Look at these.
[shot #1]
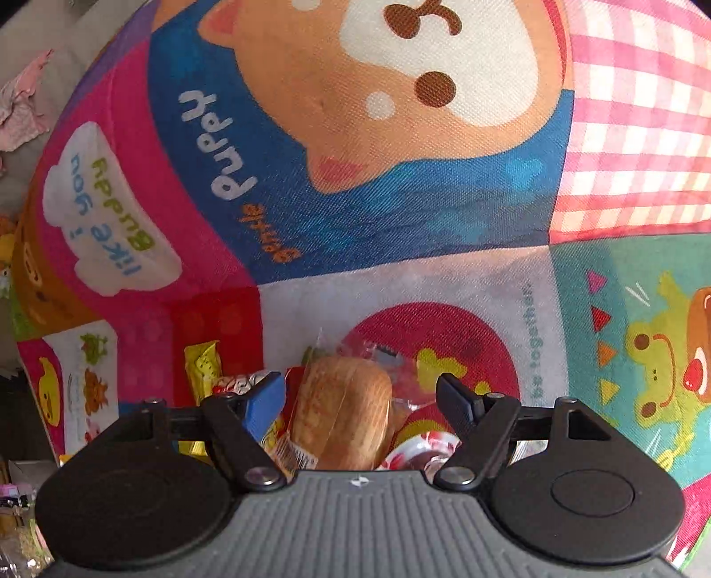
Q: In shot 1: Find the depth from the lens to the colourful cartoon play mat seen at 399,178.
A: ~6.1 inches
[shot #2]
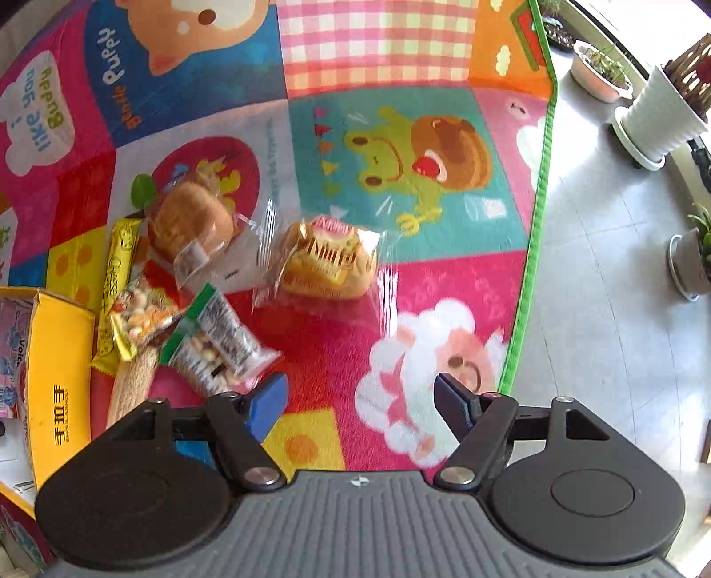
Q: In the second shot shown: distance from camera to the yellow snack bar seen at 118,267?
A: ~8.8 inches
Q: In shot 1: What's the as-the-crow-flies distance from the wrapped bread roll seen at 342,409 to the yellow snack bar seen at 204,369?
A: ~4.5 inches
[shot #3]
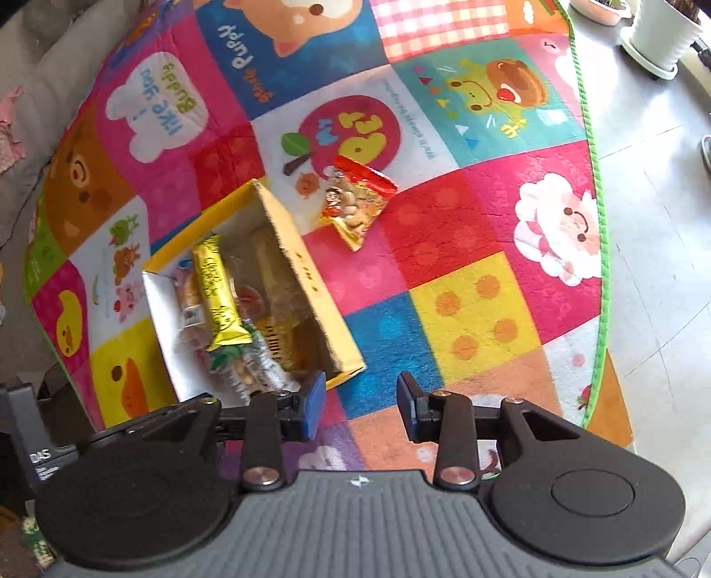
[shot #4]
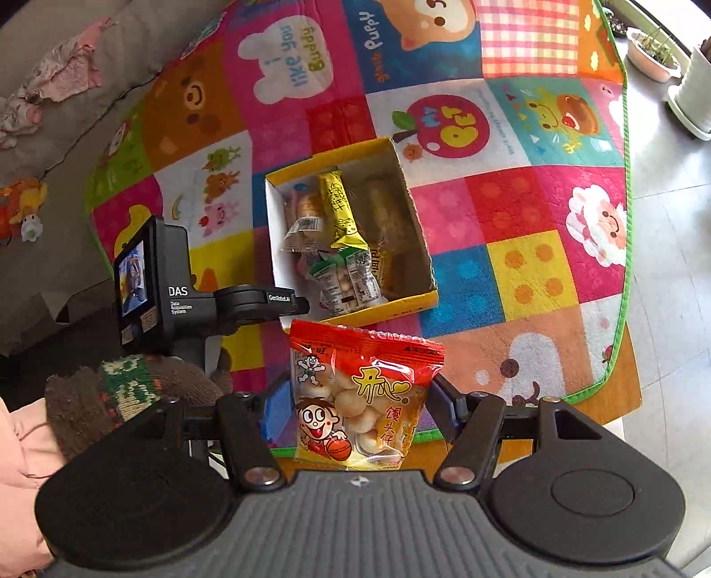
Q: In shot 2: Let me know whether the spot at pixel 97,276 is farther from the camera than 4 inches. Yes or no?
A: yes
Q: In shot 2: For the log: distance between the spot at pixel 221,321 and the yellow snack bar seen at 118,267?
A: ~4.5 inches
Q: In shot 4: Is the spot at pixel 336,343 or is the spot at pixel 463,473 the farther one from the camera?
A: the spot at pixel 336,343
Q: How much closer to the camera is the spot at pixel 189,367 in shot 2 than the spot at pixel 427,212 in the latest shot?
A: 7.6 inches
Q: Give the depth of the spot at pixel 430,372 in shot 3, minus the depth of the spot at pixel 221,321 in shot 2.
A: 3.0 inches
